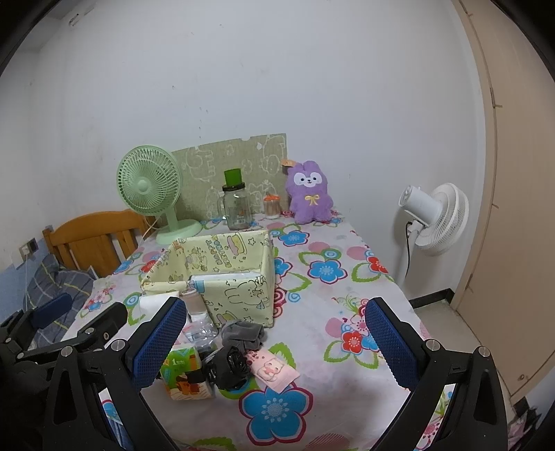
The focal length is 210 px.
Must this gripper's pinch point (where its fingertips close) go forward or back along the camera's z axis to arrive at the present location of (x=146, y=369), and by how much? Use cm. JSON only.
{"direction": "back", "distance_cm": 6.9}

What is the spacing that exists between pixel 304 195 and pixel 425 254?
19.81 inches

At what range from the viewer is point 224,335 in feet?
0.853

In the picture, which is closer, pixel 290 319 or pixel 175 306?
pixel 175 306

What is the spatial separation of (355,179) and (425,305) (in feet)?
3.314

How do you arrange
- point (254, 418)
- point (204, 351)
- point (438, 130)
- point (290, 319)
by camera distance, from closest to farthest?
point (254, 418) → point (204, 351) → point (290, 319) → point (438, 130)

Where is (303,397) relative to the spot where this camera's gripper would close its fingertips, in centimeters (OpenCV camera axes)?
(3.2, 15.2, 7.0)

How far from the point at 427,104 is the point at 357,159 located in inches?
18.04

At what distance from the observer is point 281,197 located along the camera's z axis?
77.7cm

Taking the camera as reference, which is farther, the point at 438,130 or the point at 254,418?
the point at 438,130

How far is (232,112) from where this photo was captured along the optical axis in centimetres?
63.8

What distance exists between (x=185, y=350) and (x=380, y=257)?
91.1 cm

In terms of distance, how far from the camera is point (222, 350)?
22.1 centimetres

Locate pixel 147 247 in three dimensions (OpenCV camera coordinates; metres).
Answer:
(-0.434, 0.033, 0.629)

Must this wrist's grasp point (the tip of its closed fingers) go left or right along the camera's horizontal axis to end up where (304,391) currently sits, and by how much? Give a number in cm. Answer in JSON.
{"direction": "right", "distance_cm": 3.3}

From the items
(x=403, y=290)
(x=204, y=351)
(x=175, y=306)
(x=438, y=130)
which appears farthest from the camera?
(x=403, y=290)

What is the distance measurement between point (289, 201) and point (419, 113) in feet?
2.253

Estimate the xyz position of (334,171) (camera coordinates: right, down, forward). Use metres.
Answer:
(0.217, -0.241, 0.740)

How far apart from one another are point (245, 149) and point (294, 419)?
2.438ft

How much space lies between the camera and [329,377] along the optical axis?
0.219 meters

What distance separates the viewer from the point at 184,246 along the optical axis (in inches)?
16.08

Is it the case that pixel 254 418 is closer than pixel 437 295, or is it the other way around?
pixel 254 418

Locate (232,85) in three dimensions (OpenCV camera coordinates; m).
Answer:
(-0.151, -0.525, 0.594)

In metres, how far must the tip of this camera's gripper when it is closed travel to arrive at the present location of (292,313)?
0.223

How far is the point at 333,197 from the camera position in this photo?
78.1cm

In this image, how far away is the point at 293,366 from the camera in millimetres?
242

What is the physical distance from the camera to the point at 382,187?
0.765m
